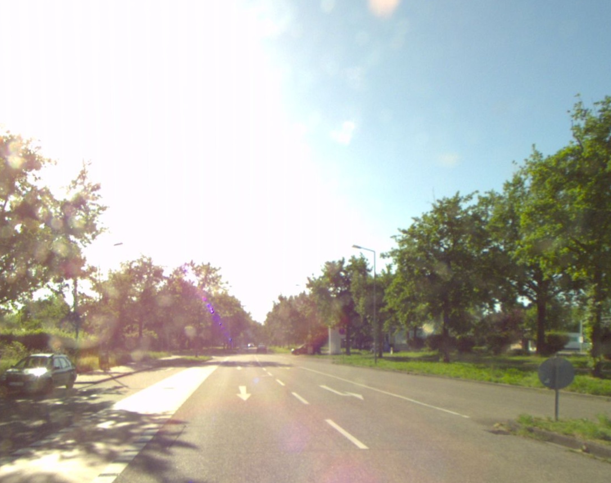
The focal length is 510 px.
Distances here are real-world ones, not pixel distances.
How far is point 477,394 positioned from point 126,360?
3072 centimetres

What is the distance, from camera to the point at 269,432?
30.4 ft

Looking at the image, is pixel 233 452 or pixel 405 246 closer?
pixel 233 452

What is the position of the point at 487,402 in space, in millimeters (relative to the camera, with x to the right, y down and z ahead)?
(5255, 4731, 15171)

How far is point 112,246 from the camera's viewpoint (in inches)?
1361

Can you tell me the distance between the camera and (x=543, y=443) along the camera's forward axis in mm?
8419

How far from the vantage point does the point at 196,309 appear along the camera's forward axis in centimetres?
5091

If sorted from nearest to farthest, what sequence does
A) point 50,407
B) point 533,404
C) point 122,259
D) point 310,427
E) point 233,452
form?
point 233,452, point 310,427, point 50,407, point 533,404, point 122,259

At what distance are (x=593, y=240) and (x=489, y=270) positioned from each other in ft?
36.3

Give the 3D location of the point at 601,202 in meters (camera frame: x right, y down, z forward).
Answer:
(9.21, -1.01, 18.27)

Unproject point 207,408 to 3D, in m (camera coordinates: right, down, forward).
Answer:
(-2.59, 4.35, 12.73)

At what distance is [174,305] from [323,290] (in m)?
15.7

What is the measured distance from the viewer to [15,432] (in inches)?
375

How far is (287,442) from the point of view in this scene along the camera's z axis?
27.1 ft

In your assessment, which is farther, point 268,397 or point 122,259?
point 122,259

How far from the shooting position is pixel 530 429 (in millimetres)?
9286

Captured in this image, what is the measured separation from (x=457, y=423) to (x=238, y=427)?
4709 millimetres

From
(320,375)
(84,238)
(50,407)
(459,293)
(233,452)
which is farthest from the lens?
(459,293)

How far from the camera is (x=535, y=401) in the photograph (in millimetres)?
15892

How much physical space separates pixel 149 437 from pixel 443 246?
24006 millimetres

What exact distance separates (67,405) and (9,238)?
5.49 m

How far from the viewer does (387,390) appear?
1821 centimetres

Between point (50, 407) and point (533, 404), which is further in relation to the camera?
point (533, 404)
